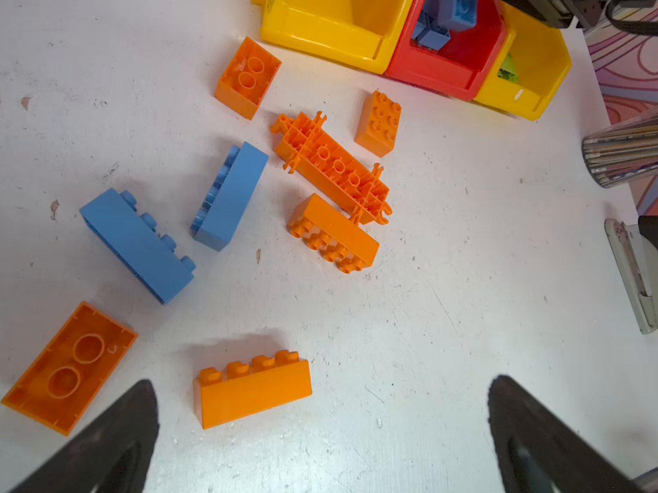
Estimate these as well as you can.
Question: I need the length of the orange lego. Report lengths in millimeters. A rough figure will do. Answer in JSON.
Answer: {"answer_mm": 66}

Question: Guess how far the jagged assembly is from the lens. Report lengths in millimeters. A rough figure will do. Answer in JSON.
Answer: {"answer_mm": 264}

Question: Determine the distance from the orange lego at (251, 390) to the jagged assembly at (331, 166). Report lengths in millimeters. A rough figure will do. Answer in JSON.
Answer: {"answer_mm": 156}

